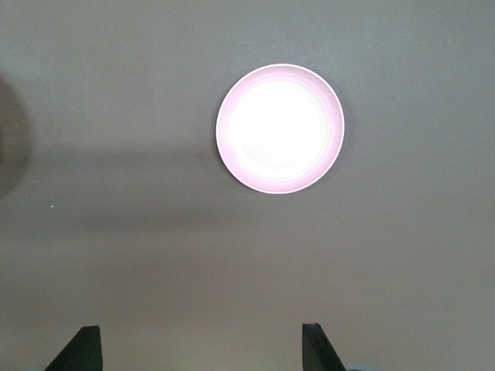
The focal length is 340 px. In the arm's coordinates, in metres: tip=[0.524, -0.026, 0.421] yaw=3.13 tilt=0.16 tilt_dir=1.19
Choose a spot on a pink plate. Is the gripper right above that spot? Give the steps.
Pink plate: at (280, 122)
Going straight down, the gripper lands at: (230, 173)
Error right in the picture ≈ 0.079 m
Error up in the picture ≈ 0.084 m
Picture right, in the arm's axes = (cos(yaw), sin(yaw)) = (cos(3.13), sin(3.13)) = (-1.000, 0.012)
Picture up, in the arm's axes = (-sin(yaw), cos(yaw)) = (-0.012, -1.000)
Move = error right × picture right + error up × picture up = 0.079 × (-1.000, 0.012) + 0.084 × (-0.012, -1.000) = (-0.080, -0.083) m
New position = tip + move = (0.524, -0.026) + (-0.080, -0.083) = (0.444, -0.109) m
Length of the move = √((-0.080)² + (-0.083)²) = 0.115 m
Lined up (within 0.02 m)? 0.115 ≥ 0.02, so no
